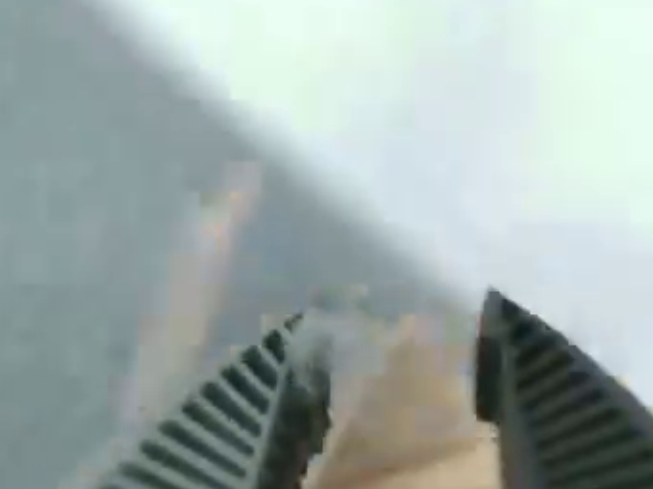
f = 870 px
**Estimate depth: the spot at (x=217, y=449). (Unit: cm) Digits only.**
9.8

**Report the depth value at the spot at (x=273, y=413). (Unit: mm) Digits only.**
106

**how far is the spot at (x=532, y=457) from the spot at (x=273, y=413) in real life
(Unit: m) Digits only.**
0.031

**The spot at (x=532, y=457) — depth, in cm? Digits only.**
9.7

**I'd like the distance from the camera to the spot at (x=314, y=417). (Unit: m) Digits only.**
0.117

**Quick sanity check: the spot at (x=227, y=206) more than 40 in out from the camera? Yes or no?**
no

